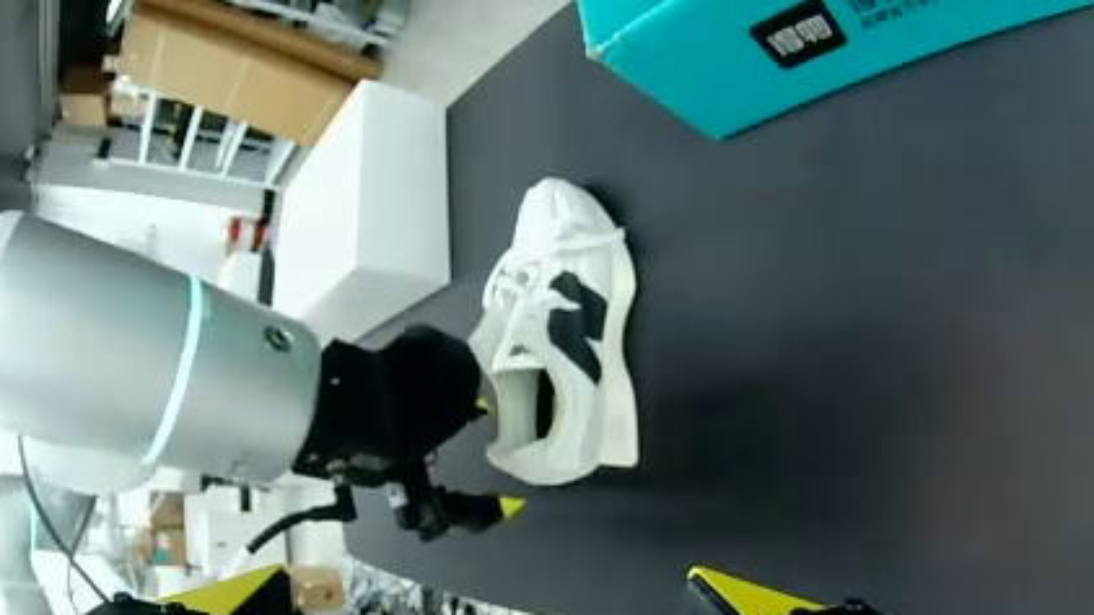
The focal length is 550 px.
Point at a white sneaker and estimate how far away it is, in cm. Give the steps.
Position in the image: (548, 343)
Edges: (472, 333), (623, 330)
Size in pixels = sqrt((623 - 472)^2 + (333 - 330)^2) = 151 px
Actual size ≈ 13.1 cm
Distance = focal length * actual size / size in pixels = 550 * 13.1 / 151 = 47.7 cm
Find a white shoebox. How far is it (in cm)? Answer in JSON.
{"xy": [364, 211], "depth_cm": 65.2}
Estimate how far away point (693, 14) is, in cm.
26.4
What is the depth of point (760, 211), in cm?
37.4
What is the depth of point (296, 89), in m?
3.06
